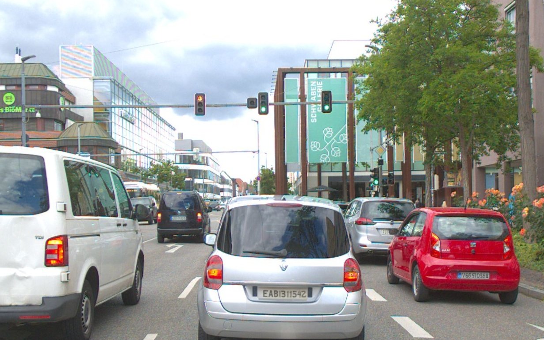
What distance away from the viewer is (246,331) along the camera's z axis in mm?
6570

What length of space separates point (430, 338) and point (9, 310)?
4544mm

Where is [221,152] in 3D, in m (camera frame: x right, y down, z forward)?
(-4.58, -1.53, 65.33)

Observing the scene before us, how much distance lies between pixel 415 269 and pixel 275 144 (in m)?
67.2

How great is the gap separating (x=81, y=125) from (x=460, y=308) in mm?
67587

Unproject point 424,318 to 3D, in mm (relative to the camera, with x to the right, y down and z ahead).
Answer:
(2068, 1913, 9566)

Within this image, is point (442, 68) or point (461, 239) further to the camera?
point (442, 68)

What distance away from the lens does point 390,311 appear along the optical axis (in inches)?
398

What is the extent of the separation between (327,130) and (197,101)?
31.5 meters

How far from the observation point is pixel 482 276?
10913 mm

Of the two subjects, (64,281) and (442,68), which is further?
(442,68)

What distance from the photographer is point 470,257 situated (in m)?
10.9

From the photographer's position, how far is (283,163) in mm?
64797

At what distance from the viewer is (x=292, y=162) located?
213 ft

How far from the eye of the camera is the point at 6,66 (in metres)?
80.0

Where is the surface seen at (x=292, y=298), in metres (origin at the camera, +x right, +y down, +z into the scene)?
(0.19, 1.14, 6.60)

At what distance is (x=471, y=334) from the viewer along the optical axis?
8498 mm

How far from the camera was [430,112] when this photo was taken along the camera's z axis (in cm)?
2228

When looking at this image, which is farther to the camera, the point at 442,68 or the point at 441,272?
the point at 442,68

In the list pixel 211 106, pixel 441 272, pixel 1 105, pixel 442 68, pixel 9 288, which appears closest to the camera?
pixel 9 288

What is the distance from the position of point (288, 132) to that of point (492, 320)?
5588 centimetres

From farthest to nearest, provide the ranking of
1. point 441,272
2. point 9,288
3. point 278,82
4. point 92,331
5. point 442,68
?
point 278,82, point 442,68, point 441,272, point 92,331, point 9,288

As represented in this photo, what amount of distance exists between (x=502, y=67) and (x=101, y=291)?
18.5 metres
